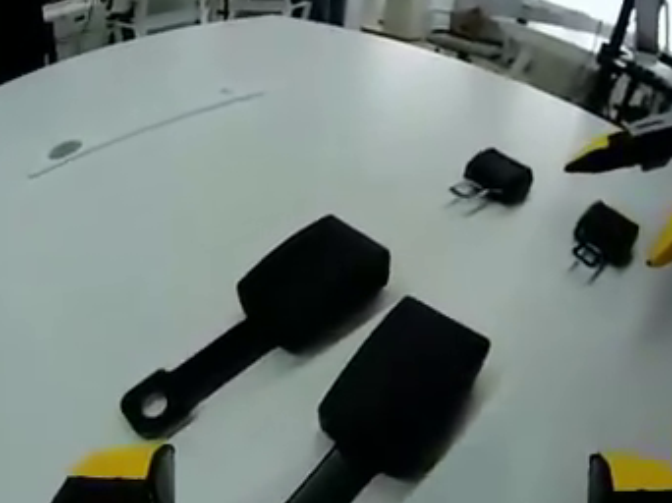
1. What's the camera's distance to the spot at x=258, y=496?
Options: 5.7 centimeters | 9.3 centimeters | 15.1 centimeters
15.1 centimeters
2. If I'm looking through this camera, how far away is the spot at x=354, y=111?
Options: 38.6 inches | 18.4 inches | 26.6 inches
18.4 inches
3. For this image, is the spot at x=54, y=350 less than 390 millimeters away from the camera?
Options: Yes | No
Yes
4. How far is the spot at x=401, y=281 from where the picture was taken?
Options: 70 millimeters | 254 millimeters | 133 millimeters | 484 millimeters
254 millimeters
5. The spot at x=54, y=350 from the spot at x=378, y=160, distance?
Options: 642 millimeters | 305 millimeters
305 millimeters
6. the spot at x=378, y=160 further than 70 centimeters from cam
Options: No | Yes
No
